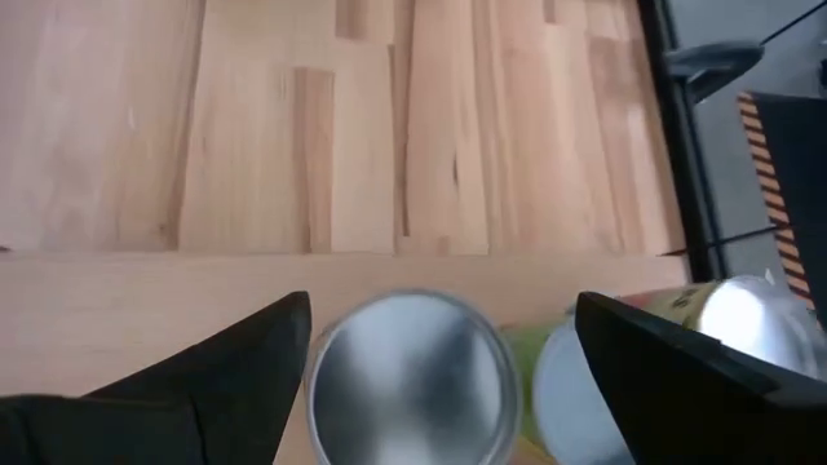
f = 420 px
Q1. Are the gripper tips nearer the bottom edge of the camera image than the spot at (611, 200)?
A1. yes

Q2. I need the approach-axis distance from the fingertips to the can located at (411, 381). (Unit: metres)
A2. around 0.011 m

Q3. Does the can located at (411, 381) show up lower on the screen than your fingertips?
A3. yes

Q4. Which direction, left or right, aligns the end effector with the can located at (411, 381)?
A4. left

